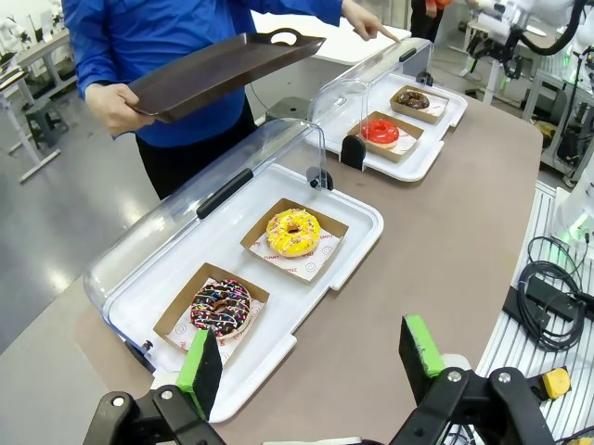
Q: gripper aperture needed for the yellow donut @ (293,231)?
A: About 9.3 cm, judging by the image.
